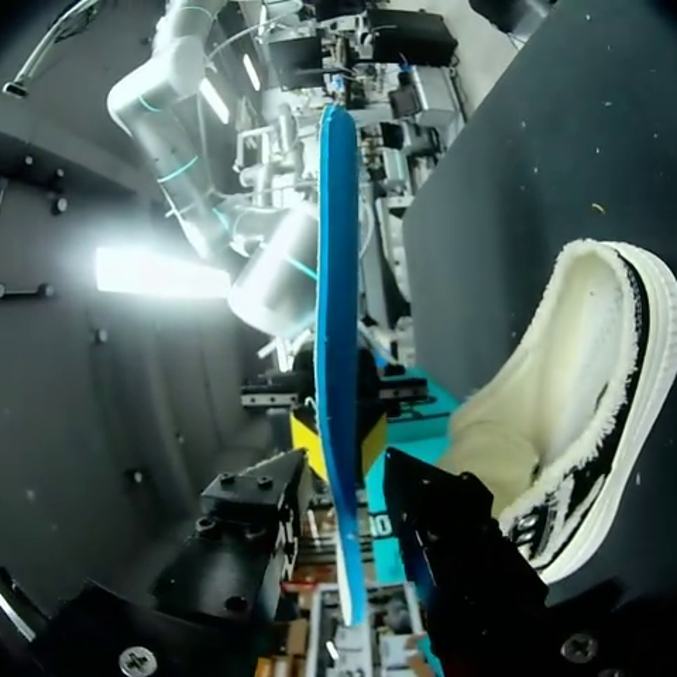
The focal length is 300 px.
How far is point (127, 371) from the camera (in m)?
2.320
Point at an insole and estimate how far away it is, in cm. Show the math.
Position in the image: (337, 282)
Opposite edges: (314, 366), (357, 365)
Apparent size = sqrt((357 - 314)^2 + (366 - 365)^2) = 43 px
Actual size: about 1.2 cm
Distance = focal length * actual size / apparent size = 300 * 1.2 / 43 = 8.4 cm
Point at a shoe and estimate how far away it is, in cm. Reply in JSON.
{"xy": [591, 397], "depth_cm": 13.5}
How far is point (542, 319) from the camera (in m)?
0.143
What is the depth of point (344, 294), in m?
0.081
